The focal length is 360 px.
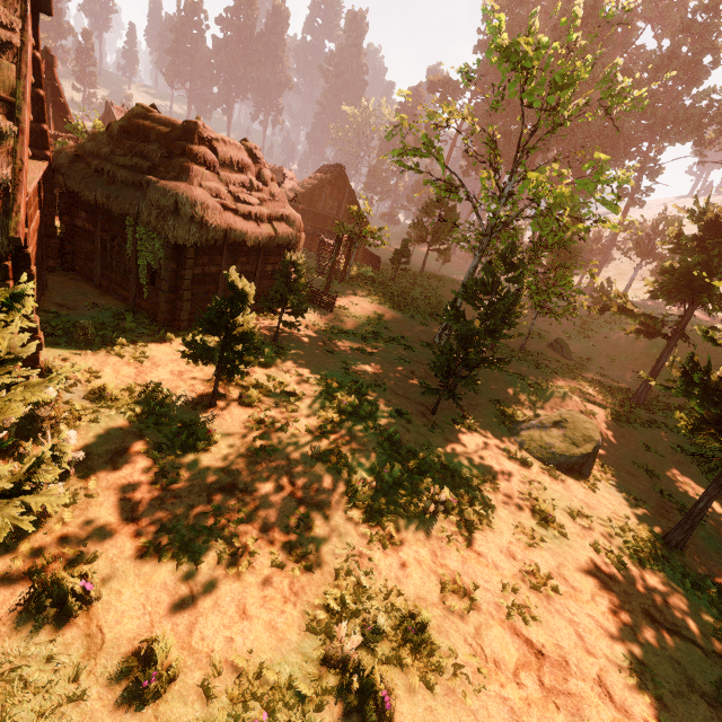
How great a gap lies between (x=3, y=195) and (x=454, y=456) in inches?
463

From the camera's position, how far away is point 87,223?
1334 cm

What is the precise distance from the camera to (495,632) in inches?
247

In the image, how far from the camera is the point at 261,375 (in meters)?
11.8

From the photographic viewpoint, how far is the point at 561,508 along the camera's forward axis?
10.1 m

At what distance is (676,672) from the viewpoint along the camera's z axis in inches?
256

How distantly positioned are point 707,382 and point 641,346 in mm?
21011

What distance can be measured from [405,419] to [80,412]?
28.6ft

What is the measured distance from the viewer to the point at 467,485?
31.7ft

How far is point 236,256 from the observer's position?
45.8 feet

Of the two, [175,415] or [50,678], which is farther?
[175,415]

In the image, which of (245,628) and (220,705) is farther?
(245,628)

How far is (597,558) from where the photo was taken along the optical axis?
864cm

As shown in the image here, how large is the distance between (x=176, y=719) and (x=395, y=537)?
4.42 metres

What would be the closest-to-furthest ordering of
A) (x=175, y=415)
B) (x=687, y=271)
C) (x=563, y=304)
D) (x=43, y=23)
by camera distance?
(x=175, y=415), (x=687, y=271), (x=563, y=304), (x=43, y=23)

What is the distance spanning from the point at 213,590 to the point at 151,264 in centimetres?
1082

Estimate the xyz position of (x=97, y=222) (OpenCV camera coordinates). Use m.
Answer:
(-9.44, -4.95, 12.94)

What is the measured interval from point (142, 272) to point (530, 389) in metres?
16.7

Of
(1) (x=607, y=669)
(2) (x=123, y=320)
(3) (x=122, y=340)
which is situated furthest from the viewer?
(2) (x=123, y=320)

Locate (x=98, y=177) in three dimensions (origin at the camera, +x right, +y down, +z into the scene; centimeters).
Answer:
(-871, -609, 1198)

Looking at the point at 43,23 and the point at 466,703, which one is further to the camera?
the point at 43,23

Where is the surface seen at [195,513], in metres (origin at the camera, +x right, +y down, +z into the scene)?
(-3.07, 2.84, 6.71)

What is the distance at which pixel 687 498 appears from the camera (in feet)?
40.9
